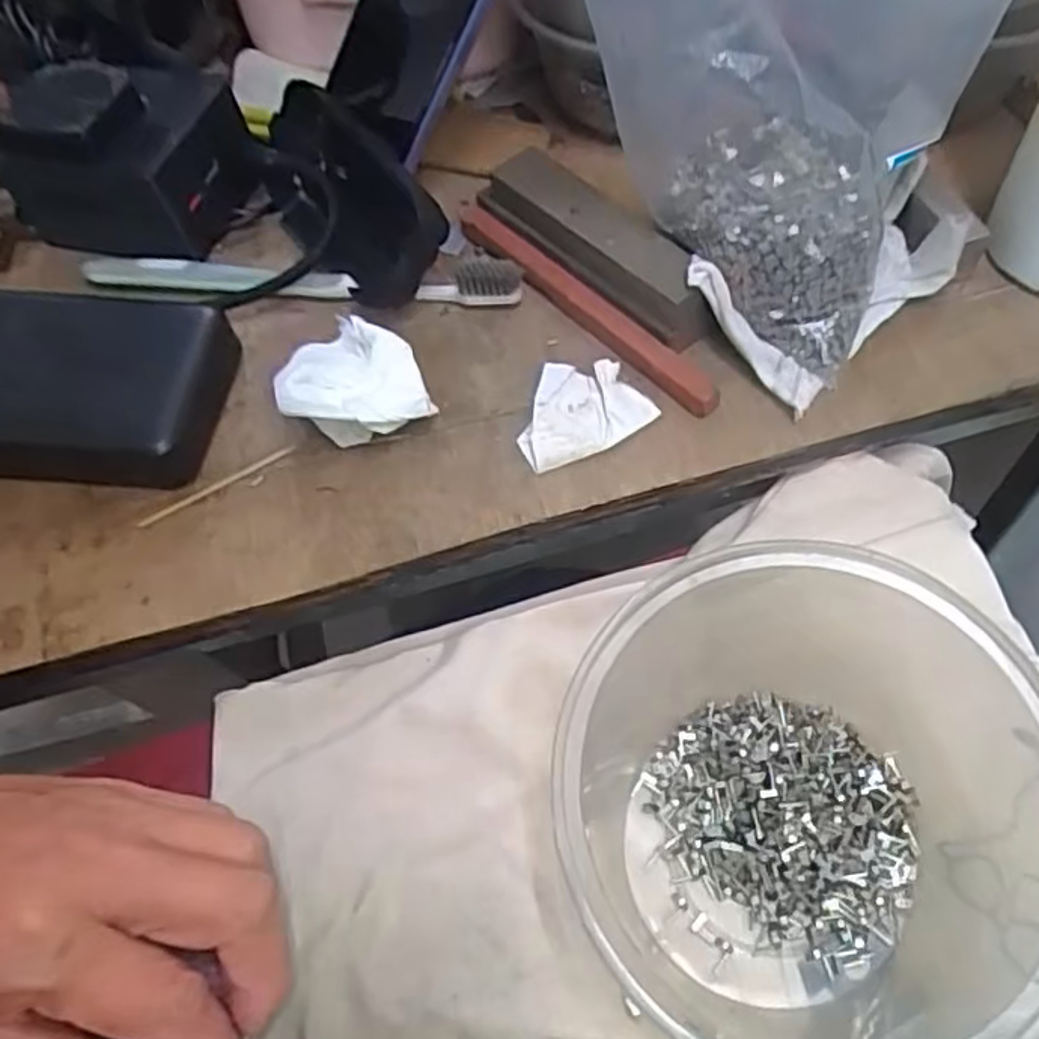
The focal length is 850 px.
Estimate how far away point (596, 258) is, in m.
0.346
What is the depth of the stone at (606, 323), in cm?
35.8
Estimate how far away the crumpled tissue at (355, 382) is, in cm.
32.5
